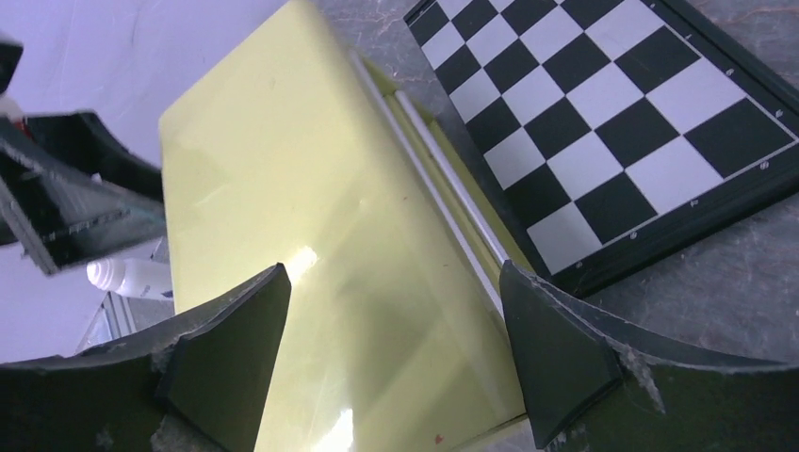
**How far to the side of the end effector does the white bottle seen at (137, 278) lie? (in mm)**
287 millimeters left

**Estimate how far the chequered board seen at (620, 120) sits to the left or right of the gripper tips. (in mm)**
145 millimeters right

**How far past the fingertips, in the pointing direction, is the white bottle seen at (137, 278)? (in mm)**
157 millimeters

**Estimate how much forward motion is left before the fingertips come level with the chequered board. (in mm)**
137 millimeters

